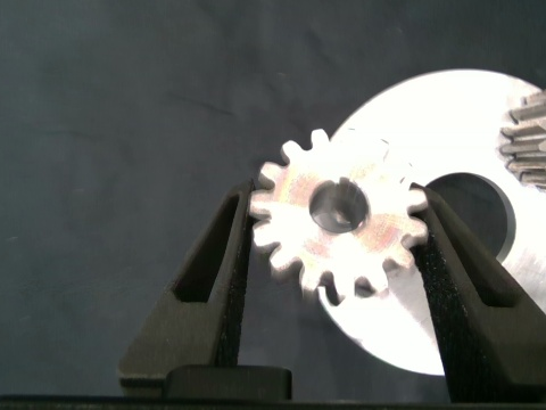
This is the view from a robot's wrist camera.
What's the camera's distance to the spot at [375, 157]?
Somewhere near 10.1cm.
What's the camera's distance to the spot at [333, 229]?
Somewhere near 10.4cm.
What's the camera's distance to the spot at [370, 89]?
Somewhere near 16.2cm.
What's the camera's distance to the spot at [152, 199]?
Somewhere near 17.5cm.
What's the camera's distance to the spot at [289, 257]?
Somewhere near 9.7cm.
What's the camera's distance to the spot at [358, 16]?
Somewhere near 16.0cm.
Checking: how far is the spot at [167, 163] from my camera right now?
That's 17.3cm.
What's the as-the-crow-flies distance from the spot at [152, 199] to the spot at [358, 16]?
I'd say 12.4cm.
